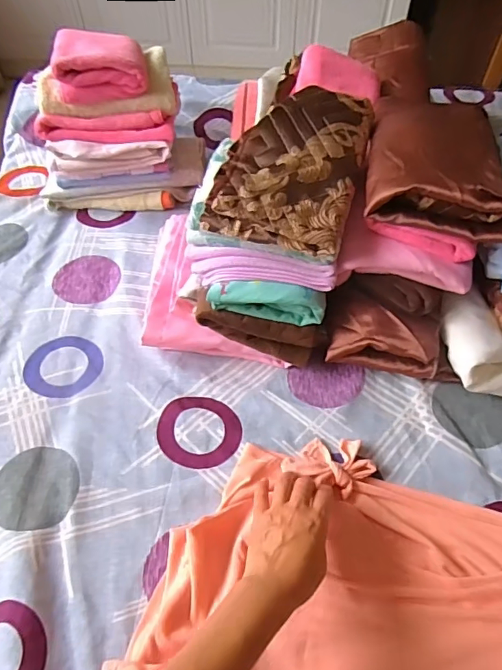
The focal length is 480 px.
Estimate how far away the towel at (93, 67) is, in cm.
68.2
